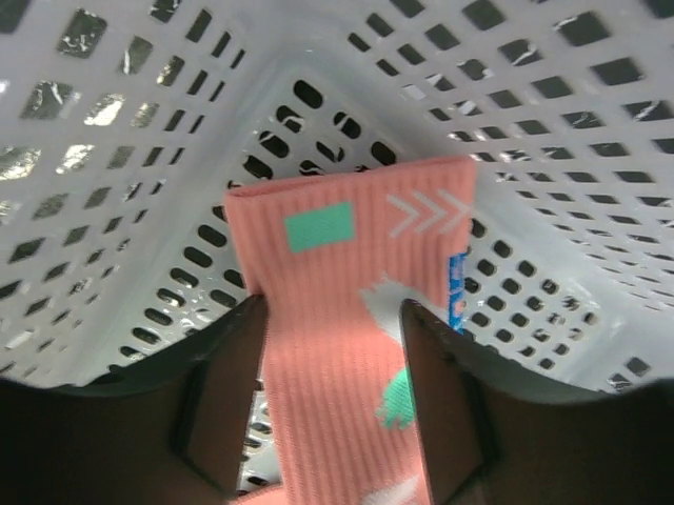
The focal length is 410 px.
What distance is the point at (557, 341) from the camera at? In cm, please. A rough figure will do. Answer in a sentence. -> From the lens, the point at (557, 341) is about 19 centimetres away.
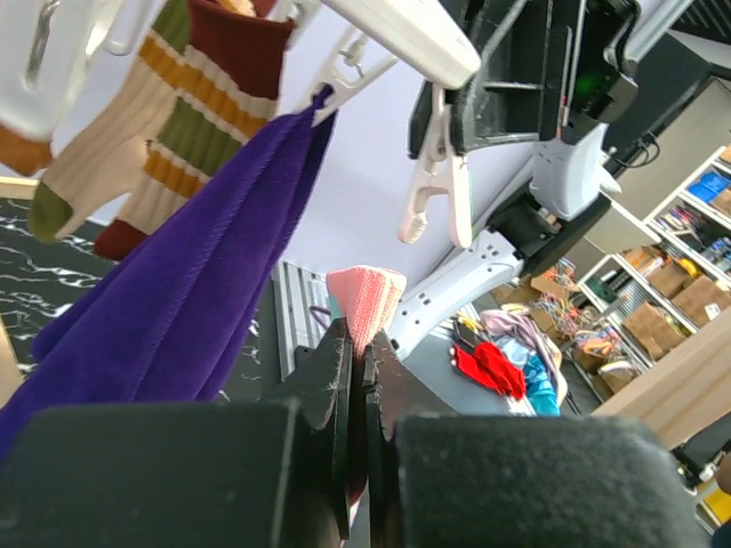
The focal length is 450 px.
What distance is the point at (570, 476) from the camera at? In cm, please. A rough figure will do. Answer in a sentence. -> From the lens, the point at (570, 476) is about 3 centimetres away.
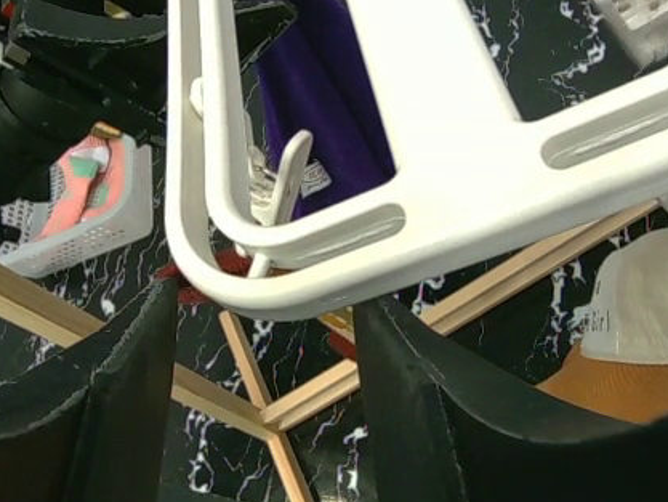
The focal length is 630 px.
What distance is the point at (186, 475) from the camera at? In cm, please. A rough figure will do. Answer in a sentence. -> From the lens, the point at (186, 475) is about 62 centimetres away.
